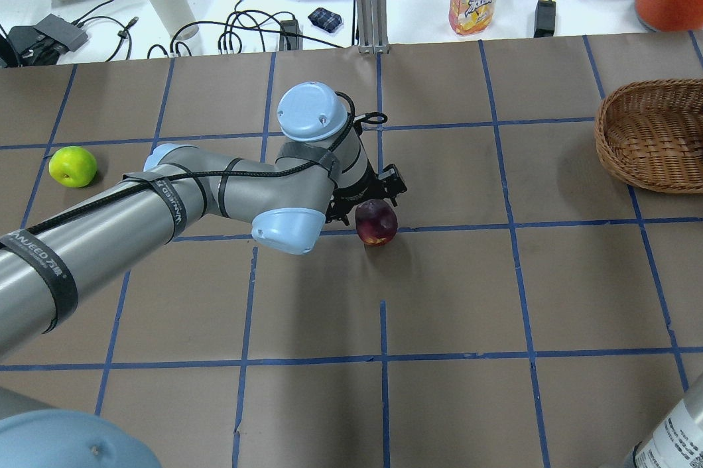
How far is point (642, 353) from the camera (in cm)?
76.8
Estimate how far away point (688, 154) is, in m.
0.900
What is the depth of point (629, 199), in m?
0.882
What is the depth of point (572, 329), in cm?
79.0
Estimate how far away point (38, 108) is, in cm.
106.4
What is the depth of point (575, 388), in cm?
74.6
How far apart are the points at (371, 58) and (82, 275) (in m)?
0.838
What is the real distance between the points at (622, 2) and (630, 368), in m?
0.967
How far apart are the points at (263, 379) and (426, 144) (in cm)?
55.3
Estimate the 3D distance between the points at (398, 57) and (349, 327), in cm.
62.8
